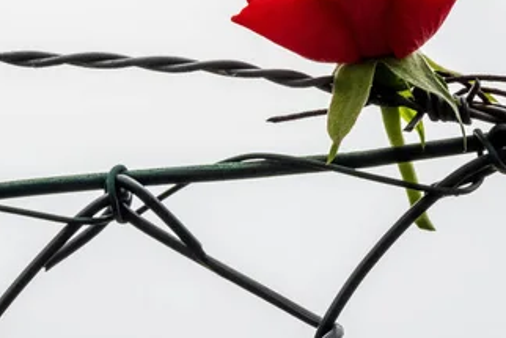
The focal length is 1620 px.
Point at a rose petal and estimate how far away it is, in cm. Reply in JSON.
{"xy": [300, 24], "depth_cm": 39.1}
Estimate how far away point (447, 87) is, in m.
0.39
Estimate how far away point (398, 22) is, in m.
0.38
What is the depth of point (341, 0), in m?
0.39
